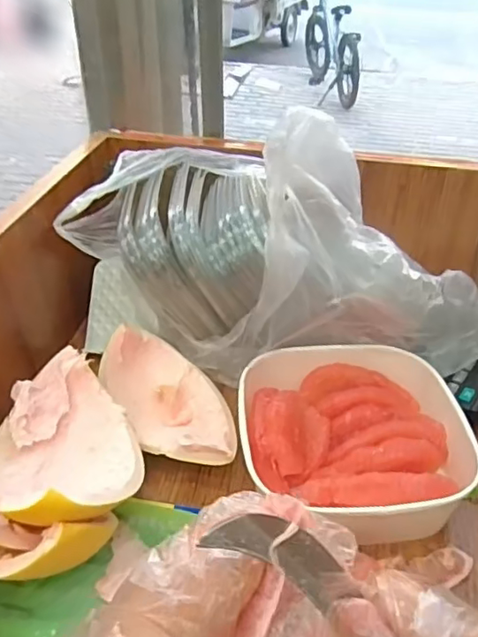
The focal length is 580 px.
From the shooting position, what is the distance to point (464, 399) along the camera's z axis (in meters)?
0.476

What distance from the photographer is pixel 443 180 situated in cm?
58.1

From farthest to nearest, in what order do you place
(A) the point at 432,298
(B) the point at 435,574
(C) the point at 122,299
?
(C) the point at 122,299 → (A) the point at 432,298 → (B) the point at 435,574

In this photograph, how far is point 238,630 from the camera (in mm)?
220

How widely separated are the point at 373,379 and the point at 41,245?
305 mm

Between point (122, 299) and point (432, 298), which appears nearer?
point (432, 298)

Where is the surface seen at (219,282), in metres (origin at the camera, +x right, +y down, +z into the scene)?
(-0.016, -0.030, 0.480)

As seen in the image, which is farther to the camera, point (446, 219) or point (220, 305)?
point (446, 219)

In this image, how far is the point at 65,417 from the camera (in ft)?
1.361

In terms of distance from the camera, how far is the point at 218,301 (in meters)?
0.486

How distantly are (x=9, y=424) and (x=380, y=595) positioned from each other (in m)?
0.273

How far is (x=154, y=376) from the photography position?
1.616 feet

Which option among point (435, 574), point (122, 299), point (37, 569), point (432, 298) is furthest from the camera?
point (122, 299)

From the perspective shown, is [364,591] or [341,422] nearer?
[364,591]

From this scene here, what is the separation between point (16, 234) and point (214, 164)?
19.0cm

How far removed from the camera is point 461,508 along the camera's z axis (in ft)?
1.372

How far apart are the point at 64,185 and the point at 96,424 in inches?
8.83

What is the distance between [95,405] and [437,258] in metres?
0.413

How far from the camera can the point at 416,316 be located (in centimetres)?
43.7

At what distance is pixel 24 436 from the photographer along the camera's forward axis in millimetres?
391

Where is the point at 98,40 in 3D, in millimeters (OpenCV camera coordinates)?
(-144, -287, 613)

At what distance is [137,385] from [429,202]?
1.163 ft

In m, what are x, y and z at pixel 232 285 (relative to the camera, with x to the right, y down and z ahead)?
(-0.005, -0.027, 0.480)
